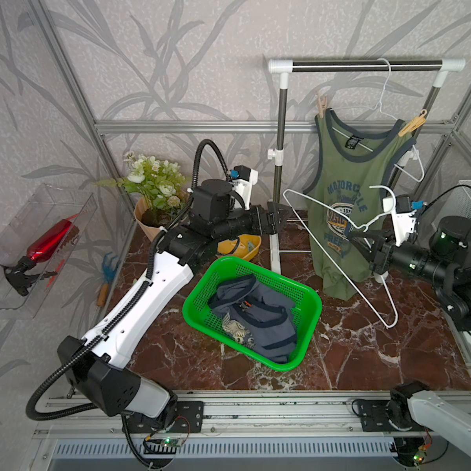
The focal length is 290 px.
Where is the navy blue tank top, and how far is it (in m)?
(261, 318), 0.814 m
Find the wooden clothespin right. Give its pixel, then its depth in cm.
(418, 121), 64.6 cm
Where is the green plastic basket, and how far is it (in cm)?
(306, 302), 88.5 cm
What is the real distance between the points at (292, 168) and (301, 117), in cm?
20.8
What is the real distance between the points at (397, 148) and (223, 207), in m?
0.458
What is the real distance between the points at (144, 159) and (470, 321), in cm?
92.1
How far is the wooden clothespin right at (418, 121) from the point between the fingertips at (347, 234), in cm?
30.6
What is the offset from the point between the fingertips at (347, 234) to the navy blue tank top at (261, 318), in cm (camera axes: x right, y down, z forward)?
-17.9, 23.6, 20.2
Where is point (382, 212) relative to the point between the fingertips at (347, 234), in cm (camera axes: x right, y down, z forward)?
4.2, -4.0, -7.6
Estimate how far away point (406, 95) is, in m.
0.909
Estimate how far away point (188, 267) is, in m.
0.485
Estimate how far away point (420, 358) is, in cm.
85.5
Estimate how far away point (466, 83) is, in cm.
87.4
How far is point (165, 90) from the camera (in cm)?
88.7
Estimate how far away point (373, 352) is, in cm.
86.2
